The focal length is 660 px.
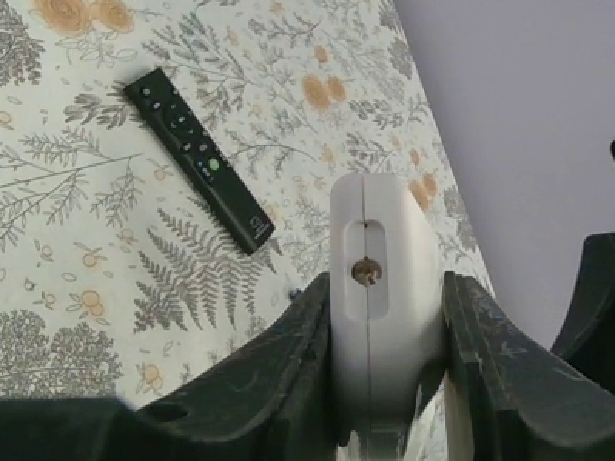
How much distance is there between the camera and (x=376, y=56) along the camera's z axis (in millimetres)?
791

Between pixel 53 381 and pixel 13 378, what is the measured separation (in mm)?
22

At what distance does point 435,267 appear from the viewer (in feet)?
0.39

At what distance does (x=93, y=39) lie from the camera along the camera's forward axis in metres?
0.48

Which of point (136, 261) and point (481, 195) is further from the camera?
point (481, 195)

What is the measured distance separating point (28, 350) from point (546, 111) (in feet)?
2.10

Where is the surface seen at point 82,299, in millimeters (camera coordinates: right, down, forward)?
(-131, 41, 420)

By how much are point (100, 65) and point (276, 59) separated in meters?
0.20

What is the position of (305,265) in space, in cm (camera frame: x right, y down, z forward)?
(0.1, 3.0, 57.9)

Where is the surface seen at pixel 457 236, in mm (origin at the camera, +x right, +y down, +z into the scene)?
(187, 8, 812)

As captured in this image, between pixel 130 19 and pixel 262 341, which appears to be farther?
pixel 130 19

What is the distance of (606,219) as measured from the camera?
76.5 centimetres

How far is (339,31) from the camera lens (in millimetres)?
740

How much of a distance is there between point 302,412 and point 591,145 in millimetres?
777

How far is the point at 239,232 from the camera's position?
0.52 m

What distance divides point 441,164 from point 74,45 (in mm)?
491

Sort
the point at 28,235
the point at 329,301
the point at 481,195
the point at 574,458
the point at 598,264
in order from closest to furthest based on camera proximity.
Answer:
1. the point at 574,458
2. the point at 329,301
3. the point at 598,264
4. the point at 28,235
5. the point at 481,195

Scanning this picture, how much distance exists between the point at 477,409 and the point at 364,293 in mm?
33

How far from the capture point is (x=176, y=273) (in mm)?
476

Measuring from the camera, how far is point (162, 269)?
1.538 feet

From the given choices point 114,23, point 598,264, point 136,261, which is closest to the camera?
point 598,264

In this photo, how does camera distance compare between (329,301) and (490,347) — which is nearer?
(490,347)

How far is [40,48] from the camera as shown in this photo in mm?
450
